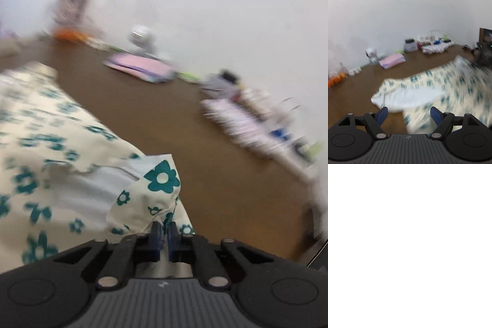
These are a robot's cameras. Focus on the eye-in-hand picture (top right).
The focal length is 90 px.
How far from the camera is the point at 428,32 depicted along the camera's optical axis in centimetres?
73.3

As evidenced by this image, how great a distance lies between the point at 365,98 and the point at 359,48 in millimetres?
495

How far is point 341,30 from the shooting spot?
0.51m

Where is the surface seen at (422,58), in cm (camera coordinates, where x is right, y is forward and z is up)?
(8.0, 57.1, 14.8)

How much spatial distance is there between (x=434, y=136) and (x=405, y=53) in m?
0.70

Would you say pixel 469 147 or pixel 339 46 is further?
pixel 339 46

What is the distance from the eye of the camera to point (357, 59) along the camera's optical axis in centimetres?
68.3

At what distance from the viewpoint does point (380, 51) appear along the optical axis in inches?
28.84

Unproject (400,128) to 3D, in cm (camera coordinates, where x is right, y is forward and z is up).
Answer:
(-2.4, 21.9, -11.9)

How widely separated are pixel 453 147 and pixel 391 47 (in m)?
0.80

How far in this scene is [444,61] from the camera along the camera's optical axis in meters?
0.48

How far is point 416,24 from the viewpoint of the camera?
0.68 metres

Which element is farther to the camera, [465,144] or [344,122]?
[344,122]

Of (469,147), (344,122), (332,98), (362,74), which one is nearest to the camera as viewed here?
(469,147)

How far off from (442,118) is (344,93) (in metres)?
0.52

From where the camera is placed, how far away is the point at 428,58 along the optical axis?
0.55 metres

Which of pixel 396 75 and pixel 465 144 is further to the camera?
pixel 396 75

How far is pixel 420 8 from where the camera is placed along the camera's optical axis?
61.0cm

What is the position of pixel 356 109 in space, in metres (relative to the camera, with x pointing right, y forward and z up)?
(-0.206, 0.307, -0.104)

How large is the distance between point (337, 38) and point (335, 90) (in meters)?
0.41

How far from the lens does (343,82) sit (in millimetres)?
548

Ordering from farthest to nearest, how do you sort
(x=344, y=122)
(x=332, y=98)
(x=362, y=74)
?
(x=362, y=74), (x=332, y=98), (x=344, y=122)

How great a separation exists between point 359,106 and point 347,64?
53.5cm
